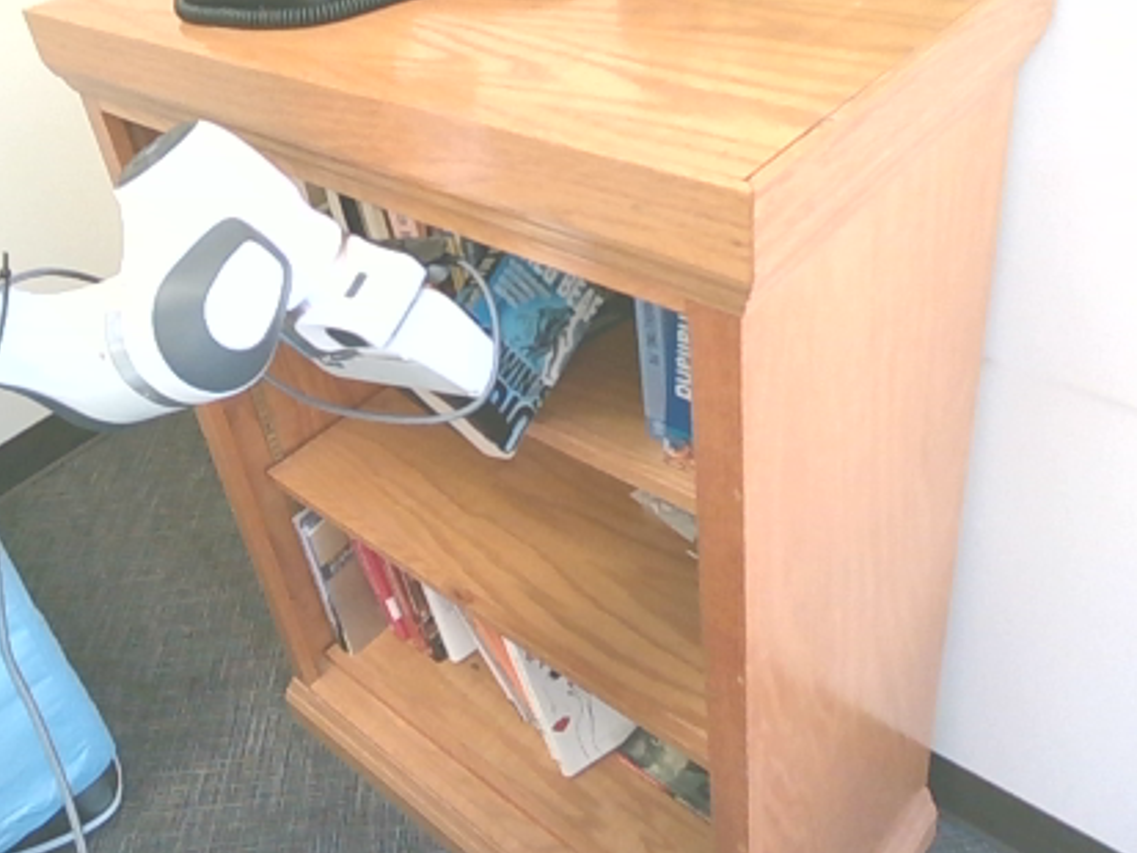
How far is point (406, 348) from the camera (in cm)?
70.5
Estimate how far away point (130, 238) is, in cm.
66.0
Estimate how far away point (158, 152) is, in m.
0.667
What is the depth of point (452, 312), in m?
0.719
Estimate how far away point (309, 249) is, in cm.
71.3
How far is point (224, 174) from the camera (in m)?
0.674
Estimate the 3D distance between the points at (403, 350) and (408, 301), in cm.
3.2
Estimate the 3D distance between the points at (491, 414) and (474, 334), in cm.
12.9
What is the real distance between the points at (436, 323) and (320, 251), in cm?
9.0
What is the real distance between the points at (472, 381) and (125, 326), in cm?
22.3
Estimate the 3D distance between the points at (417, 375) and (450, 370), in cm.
5.6
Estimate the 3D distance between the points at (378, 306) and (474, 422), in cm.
16.4
